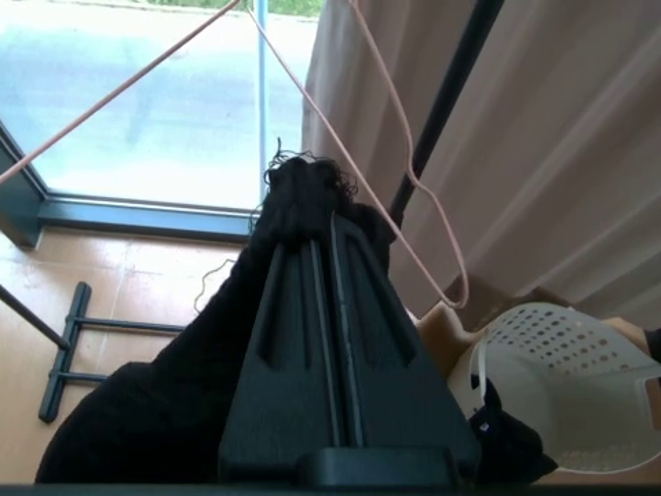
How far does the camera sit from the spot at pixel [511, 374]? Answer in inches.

53.3 inches.

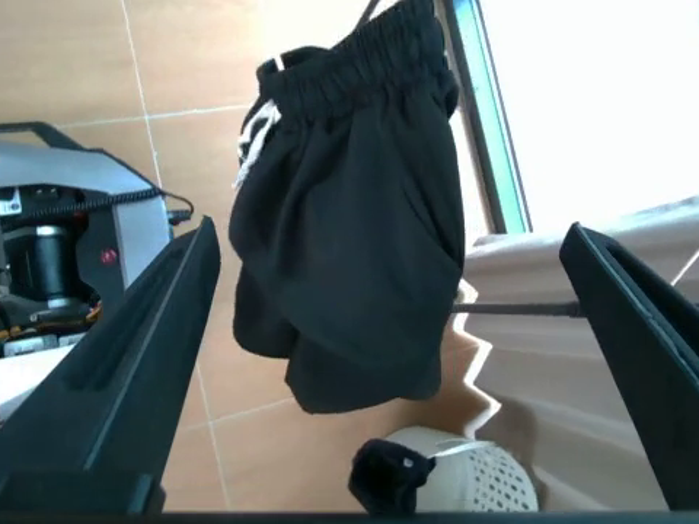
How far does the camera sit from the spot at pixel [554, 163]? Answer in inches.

56.0 inches.

